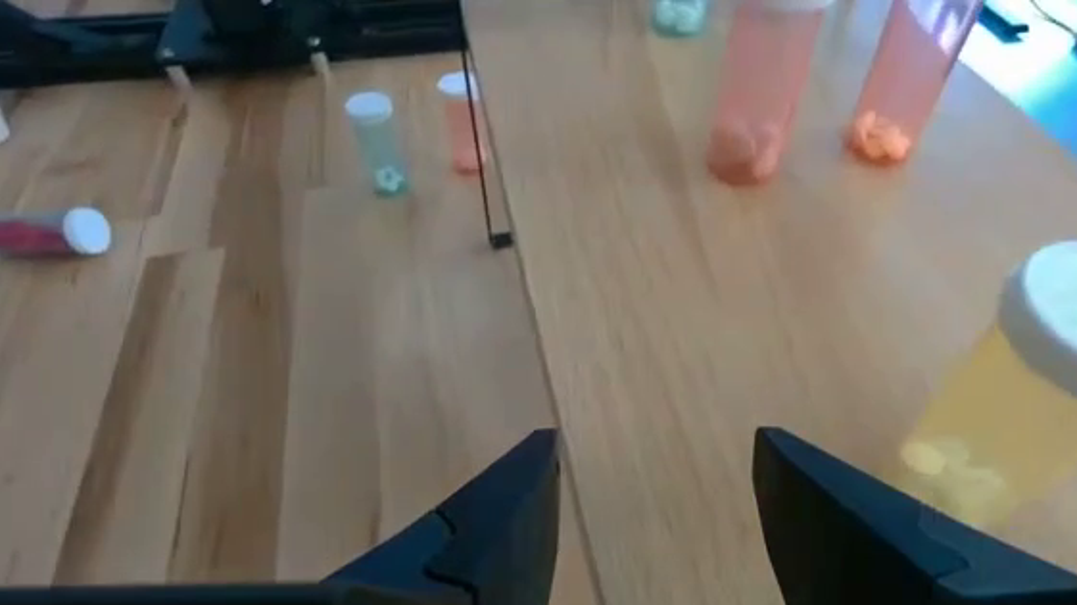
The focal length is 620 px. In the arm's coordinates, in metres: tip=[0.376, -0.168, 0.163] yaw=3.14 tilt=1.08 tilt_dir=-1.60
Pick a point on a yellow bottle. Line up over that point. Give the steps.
Yellow bottle: pixel (1056, 394)
Where the gripper would land: (654, 516)
Gap right in the picture ≈ 0.054 m
Gap up in the picture ≈ -0.004 m
Picture right, in the arm's axes = (cos(yaw), sin(yaw)) = (cos(3.14), sin(3.14)) = (-1.000, 0.002)
Picture up, in the arm's axes = (-sin(yaw), cos(yaw)) = (-0.002, -1.000)
Move = gap right × picture right + gap up × picture up = 0.054 × (-1.000, 0.002) + (-0.004) × (-0.002, -1.000) = (-0.054, 0.004) m
Target = tip + move = (0.376, -0.168) + (-0.054, 0.004) = (0.322, -0.164) m
Length of the move = √((-0.054)² + 0.004²) = 0.054 m
Lined up before moving (within 0.02 m)? 0.054 ≥ 0.02, so no
